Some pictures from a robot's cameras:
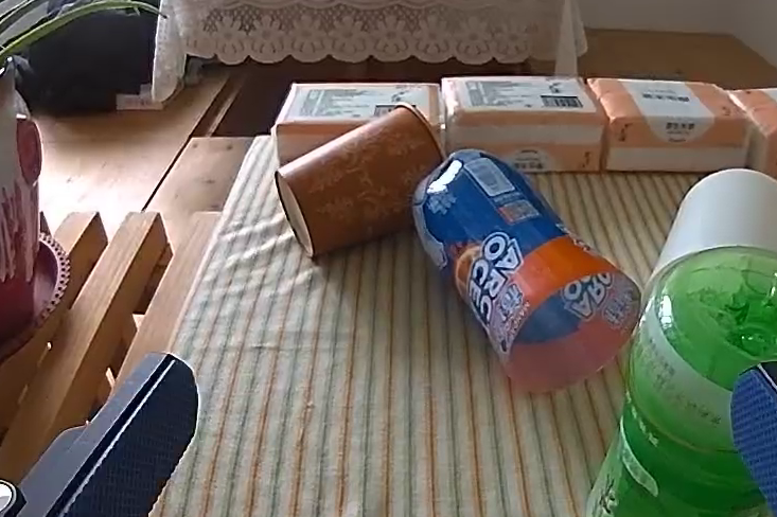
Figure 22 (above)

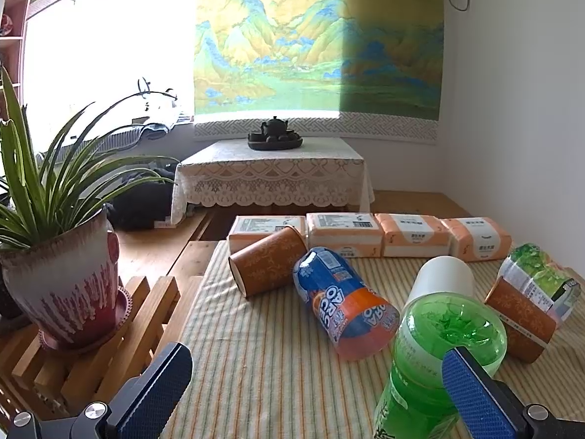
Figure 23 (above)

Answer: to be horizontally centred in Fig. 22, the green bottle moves left.
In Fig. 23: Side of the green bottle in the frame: right.
